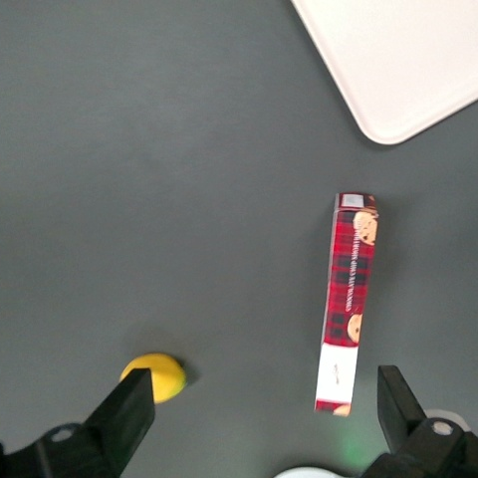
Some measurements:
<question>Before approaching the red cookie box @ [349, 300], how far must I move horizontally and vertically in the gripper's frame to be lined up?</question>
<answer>Move the gripper 7.4 cm right and 4.4 cm down.</answer>
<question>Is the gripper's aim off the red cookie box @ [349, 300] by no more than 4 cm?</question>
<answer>No.</answer>
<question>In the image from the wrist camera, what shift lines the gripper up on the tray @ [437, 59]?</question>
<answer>You'd go 16.4 cm right and 20.0 cm up.</answer>
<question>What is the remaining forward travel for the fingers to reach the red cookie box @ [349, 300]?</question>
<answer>23.1 cm along the approach axis.</answer>
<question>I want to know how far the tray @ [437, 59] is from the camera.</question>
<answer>Maybe 39.2 cm.</answer>
